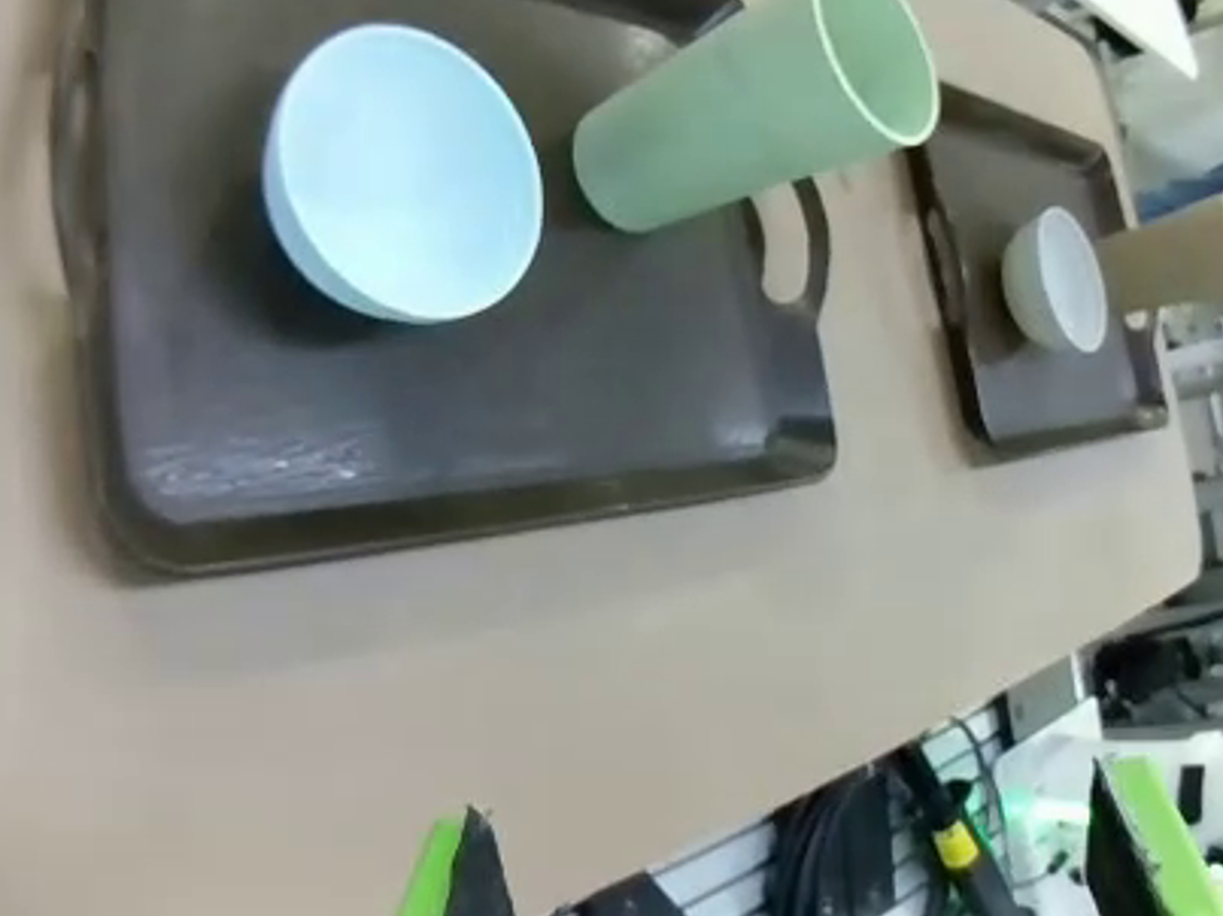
1. Rotate the picture 90 degrees clockwise: which edge, top or bottom, is the pale green cup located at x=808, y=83 now closer to?
bottom
2. If x were measured leftward from the right edge, which of the pale green cup and the image centre would have the higher x, the object or the centre?
the centre
